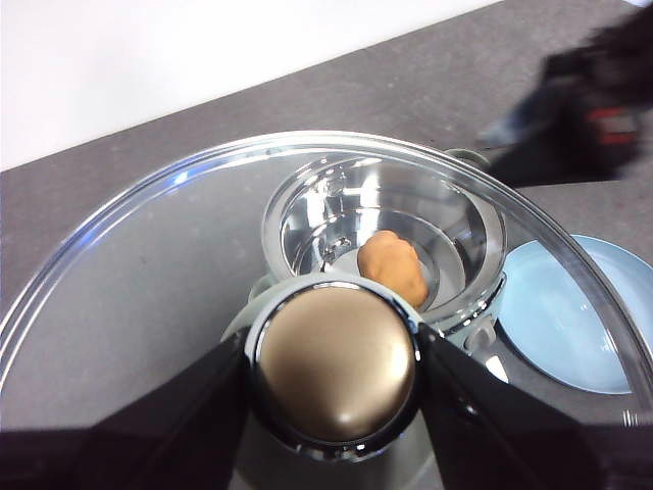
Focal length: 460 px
From the camera, how far is the lid at (x=154, y=265)?
=> approximately 23.5 inches
Between the point at (x=168, y=33) and the point at (x=268, y=309), what's closest to the camera?
=> the point at (x=268, y=309)
What's the depth to the point at (x=606, y=17)?
=> approximately 37.0 inches
